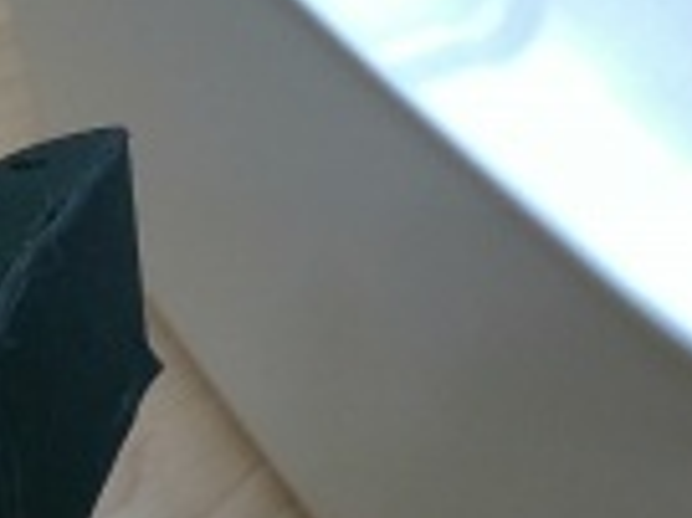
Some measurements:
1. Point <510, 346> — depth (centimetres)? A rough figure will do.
14 cm
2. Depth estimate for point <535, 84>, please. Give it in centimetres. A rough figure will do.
36 cm
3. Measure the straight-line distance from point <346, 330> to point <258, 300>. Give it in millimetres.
34 mm
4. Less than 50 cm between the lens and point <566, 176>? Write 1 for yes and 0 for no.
1
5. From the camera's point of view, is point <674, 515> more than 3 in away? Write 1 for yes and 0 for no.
1
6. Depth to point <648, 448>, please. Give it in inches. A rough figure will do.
5 in
